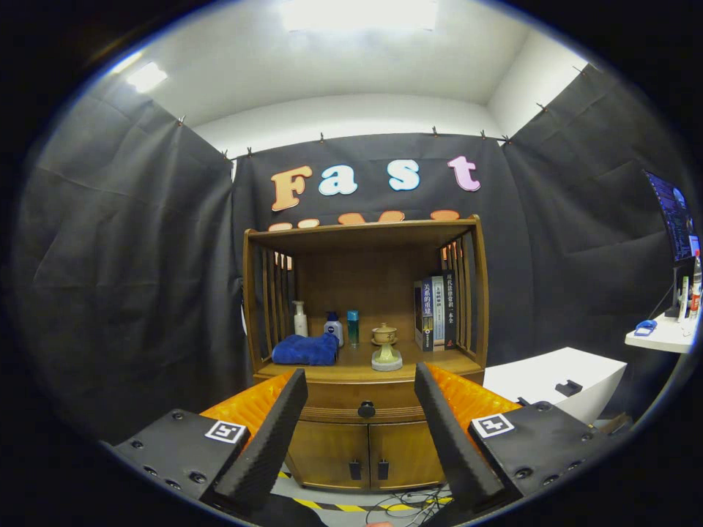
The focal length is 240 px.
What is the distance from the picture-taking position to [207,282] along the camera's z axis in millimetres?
1212

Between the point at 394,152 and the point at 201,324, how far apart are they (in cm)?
176.2

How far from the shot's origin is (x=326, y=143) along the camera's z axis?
1657 millimetres

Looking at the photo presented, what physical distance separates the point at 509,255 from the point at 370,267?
37.82 inches

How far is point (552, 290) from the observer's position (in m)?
1.07

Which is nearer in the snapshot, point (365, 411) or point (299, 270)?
point (365, 411)

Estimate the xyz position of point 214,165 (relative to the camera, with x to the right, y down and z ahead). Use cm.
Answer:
(-103.1, -85.6, 145.3)

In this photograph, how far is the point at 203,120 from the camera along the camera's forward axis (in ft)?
7.55

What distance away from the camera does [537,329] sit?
1103mm

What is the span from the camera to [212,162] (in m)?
1.43

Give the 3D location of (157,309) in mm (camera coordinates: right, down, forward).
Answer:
(-856, 216, 773)

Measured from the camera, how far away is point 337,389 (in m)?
0.48

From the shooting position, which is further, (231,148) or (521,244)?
(231,148)

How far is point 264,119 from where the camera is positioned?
2.01 meters

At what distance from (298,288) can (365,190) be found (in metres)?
0.91

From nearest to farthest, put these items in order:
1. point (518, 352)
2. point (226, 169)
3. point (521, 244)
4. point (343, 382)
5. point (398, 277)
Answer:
point (343, 382) → point (398, 277) → point (518, 352) → point (521, 244) → point (226, 169)

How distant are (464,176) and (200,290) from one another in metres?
1.84

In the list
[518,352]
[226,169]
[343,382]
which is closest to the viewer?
[343,382]

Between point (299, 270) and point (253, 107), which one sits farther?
point (253, 107)

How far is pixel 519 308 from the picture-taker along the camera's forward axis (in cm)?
116.0

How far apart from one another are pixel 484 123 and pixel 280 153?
1975mm

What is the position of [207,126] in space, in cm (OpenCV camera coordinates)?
(-190.8, -209.4, 221.3)

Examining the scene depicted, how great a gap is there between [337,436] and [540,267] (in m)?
1.51
